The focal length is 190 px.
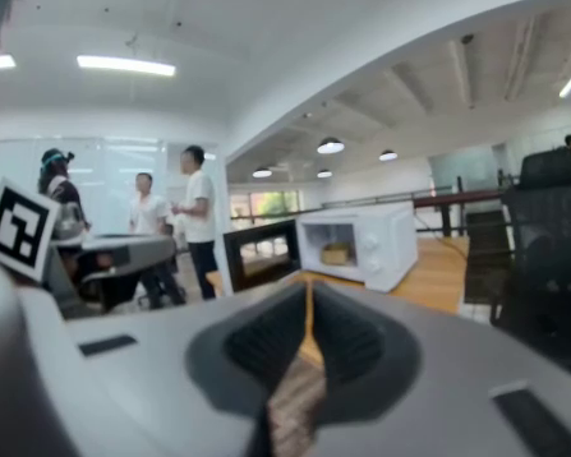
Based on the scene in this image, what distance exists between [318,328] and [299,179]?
669.7 centimetres

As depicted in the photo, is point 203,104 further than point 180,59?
Yes

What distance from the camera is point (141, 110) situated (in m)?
2.513

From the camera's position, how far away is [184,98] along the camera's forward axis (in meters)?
2.849

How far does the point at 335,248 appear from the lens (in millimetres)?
854

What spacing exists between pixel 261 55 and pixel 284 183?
4.477 m

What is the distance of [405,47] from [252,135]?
7.249 feet

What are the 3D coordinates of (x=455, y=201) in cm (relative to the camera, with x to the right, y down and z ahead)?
(103.7, -12.1, 90.8)

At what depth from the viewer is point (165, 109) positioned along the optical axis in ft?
8.912

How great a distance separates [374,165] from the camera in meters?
5.619

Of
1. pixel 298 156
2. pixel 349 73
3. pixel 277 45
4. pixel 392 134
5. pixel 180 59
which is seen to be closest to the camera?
pixel 349 73

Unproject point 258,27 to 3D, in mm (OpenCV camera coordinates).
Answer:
(-502, -2857, 1849)

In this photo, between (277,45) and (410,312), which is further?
(277,45)

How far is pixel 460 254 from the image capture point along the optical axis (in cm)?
62.9

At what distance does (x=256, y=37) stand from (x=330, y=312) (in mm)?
3575

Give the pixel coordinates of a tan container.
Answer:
[339, 250]

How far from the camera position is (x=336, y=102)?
11.996ft

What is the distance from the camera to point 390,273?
0.533 m
